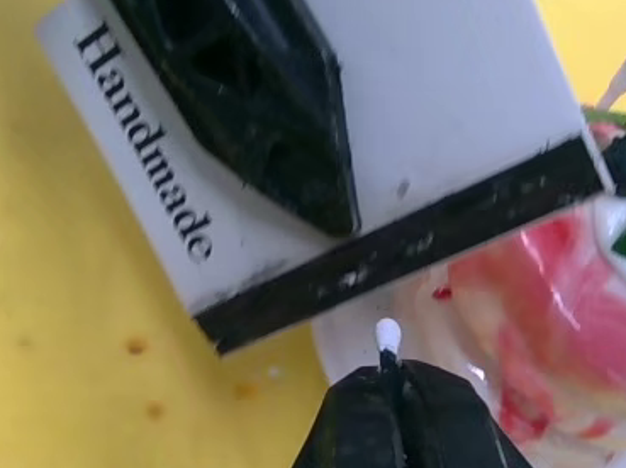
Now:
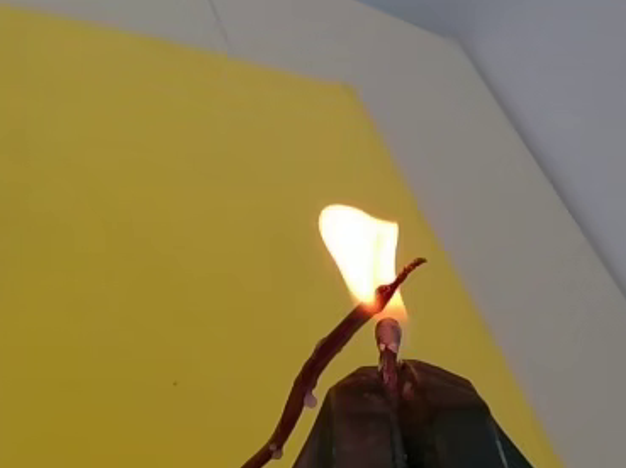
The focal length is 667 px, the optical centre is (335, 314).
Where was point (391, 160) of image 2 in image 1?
out of view
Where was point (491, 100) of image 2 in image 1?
out of view
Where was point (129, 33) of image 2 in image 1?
out of view
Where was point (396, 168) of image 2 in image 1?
out of view
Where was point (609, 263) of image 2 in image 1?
out of view
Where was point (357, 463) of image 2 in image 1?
on the gripper
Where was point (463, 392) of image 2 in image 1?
on the gripper
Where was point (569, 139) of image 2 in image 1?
out of view
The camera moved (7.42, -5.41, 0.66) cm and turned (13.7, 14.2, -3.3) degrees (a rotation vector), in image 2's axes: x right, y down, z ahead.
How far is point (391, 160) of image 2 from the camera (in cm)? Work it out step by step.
Match in image 1: out of view, so can't triangulate
Depth by eye ≈ 49.9 cm
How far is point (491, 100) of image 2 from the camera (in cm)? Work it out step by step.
Match in image 1: out of view, so can't triangulate
Depth by eye ≈ 70.3 cm
